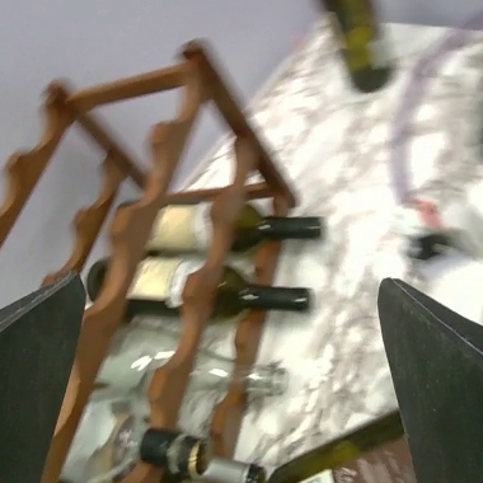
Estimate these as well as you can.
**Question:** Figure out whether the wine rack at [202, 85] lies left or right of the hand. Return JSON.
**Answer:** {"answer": "left"}

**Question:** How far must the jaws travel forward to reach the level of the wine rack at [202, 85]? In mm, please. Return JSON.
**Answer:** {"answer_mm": 357}

